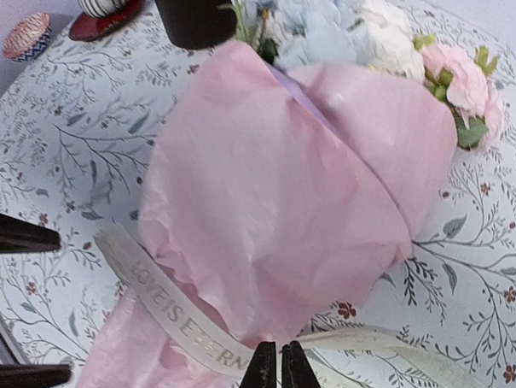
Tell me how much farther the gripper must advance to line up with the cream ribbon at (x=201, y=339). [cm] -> The cream ribbon at (x=201, y=339): 3.4 centimetres.
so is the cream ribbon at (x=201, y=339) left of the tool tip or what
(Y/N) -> Y
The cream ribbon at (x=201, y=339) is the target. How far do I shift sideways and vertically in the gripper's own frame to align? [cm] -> Go 4.0 centimetres to the left and 3.8 centimetres down.
